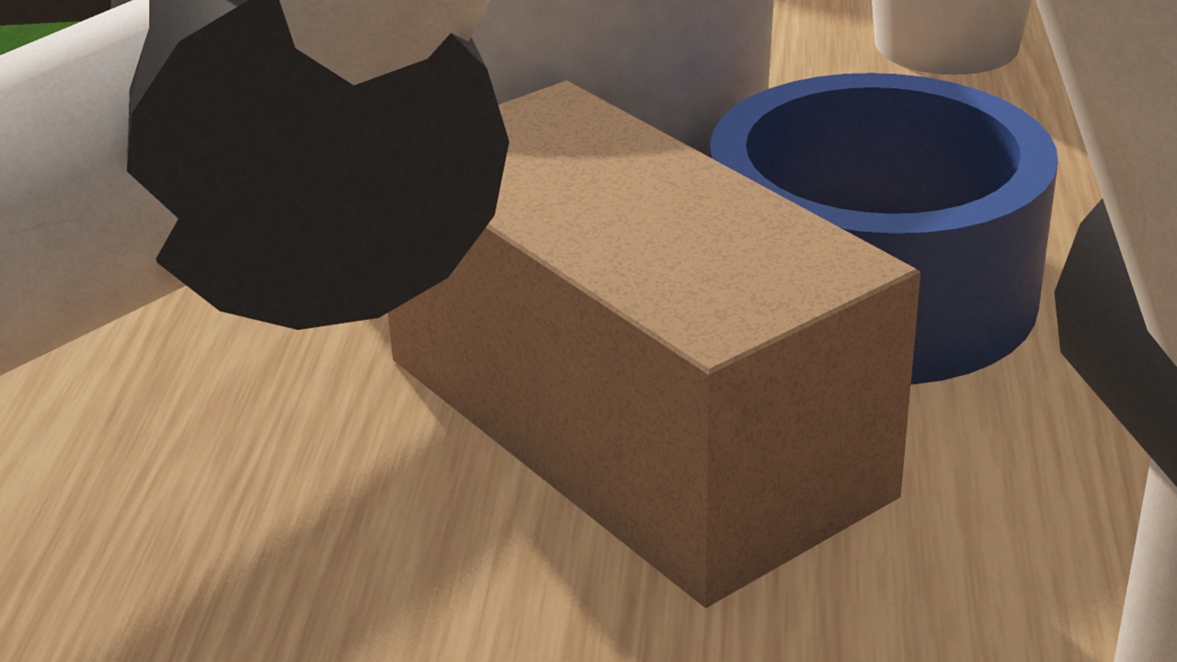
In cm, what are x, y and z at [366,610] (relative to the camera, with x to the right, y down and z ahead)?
(-5.2, 6.5, 42.3)

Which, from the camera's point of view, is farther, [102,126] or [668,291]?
[668,291]

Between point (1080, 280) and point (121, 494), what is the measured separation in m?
0.275

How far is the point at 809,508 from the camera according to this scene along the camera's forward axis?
0.428m

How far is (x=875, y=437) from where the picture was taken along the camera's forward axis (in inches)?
17.03

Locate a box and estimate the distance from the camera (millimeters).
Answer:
[672, 346], 391 millimeters

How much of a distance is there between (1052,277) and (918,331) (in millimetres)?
75

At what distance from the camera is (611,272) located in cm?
41.7

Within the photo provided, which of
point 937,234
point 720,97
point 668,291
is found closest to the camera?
point 668,291

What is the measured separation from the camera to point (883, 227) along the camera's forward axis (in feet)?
1.539

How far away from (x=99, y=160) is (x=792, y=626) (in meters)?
0.223

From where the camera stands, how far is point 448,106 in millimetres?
253

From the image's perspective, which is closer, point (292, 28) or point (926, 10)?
point (292, 28)

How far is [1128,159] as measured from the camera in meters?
0.223

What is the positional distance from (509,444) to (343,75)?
0.760ft

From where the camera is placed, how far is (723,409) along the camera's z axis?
391 millimetres

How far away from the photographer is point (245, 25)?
0.785ft

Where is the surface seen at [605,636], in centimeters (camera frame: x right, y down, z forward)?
(0.4, 7.0, 41.3)
